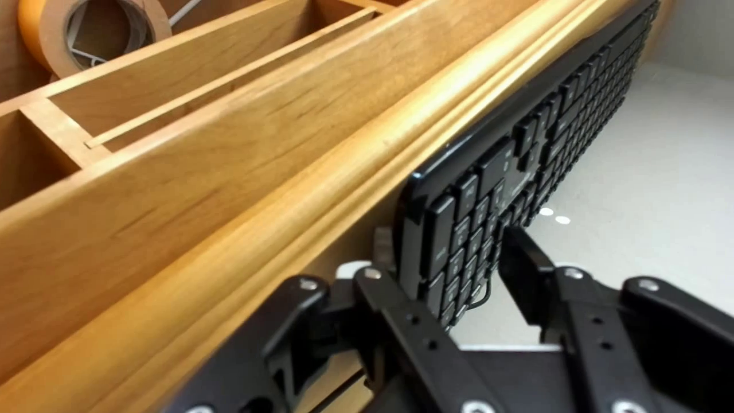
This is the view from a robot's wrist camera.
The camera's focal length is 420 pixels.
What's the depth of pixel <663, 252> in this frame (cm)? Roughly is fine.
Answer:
That's 47 centimetres.
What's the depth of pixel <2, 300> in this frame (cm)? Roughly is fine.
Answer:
That's 12 centimetres.
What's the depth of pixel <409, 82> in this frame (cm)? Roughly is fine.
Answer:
That's 24 centimetres.
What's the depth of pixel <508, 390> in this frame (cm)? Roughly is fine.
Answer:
That's 8 centimetres.
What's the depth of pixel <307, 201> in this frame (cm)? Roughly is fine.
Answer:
That's 16 centimetres.
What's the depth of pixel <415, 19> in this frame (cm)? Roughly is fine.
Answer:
That's 23 centimetres.
